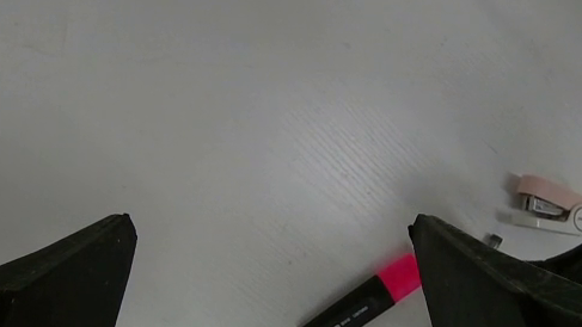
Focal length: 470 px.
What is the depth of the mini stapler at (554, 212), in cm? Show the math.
True span ≈ 3.7 cm
Edge pixels: (551, 230), (560, 185)
Span in the image = √((560 − 551)² + (230 − 185)²) = 46 px
Distance from the camera = focal length × true span ÷ span in the image = 470 × 3.7 ÷ 46 = 37.8 cm
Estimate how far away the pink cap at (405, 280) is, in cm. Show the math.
True span ≈ 2.6 cm
Edge pixels: (394, 262), (412, 291)
Span in the image = √((412 − 394)² + (291 − 262)²) = 34 px
Distance from the camera = focal length × true span ÷ span in the image = 470 × 2.6 ÷ 34 = 35.9 cm
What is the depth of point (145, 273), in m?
0.325
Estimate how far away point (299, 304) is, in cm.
34.9
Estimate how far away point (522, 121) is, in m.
0.390
